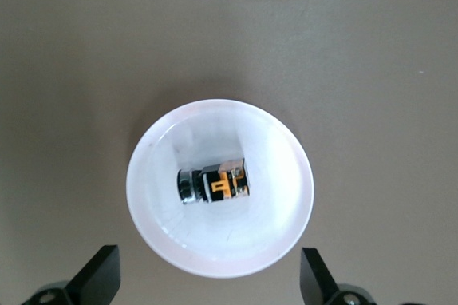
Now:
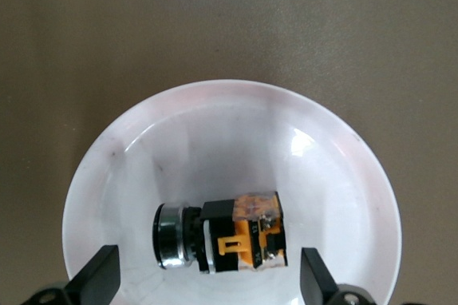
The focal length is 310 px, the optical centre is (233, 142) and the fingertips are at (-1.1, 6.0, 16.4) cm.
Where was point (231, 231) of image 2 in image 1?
[218, 178]
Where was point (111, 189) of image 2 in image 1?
[150, 165]
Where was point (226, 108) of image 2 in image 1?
[211, 113]
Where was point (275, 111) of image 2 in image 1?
[239, 113]
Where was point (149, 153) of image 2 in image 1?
[170, 142]
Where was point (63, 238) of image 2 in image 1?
[127, 196]
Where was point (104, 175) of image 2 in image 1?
[146, 157]
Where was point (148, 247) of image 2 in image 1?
[174, 197]
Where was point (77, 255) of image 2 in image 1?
[135, 205]
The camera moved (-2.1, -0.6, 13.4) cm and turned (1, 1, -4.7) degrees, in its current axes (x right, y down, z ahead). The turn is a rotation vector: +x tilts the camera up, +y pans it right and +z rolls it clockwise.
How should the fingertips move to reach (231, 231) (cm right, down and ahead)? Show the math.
Match in image 1: (218, 178)
Lens distortion: small
With the camera's turn undone = (218, 178) rotated by (-1, -1, 4.7) degrees = (209, 182)
Shift in y = 182 - 231 = -49 px
Pixels from centre = 182 - 142 = 40 px
Depth = (focal length * move down - pixels from centre * move ahead) / shift = (310 * (-0.6) - 40 * 13.4) / (-49) = (-186 - 536) / (-49) = -722 / (-49) = 14.7 cm
Right of the camera = (x - centre x) * depth / focal length = (231 - 233) * 14.7 / 310 = -0.1 cm
Down from the camera = (y - centre y) * depth / focal length = (231 - 142) * 14.7 / 310 = 4.2 cm
From the fingertips = (right, down, depth) - fingertips = (-0.1, 4.2, 14.7) - (-1.1, 6.0, 16.4) = (1.0, -1.8, -1.7) cm
Between the fingers? no
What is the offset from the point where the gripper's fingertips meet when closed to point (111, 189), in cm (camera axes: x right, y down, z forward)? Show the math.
Match in image 1: (150, 165)
Lens distortion: small
With the camera's turn undone = (150, 165) rotated by (-1, -1, 4.7) degrees = (142, 163)
Shift in x = 142 - 111 = 31 px
Pixels from centre = 142 - 233 = -91 px
Depth = (focal length * move right - pixels from centre * move ahead) / shift = (310 * (-2.1) - (-91) * 13.4) / 31 = (-651 - (-1219.4)) / 31 = 568.4 / 31 = 18.3 cm
Right of the camera = (x - centre x) * depth / focal length = (111 - 233) * 18.3 / 310 = -7.2 cm
Down from the camera = (y - centre y) * depth / focal length = (189 - 142) * 18.3 / 310 = 2.8 cm
From the fingertips = (right, down, depth) - fingertips = (-7.2, 2.8, 18.3) - (-1.1, 6.0, 16.4) = (-6.1, -3.2, 1.9) cm
Between the fingers? no
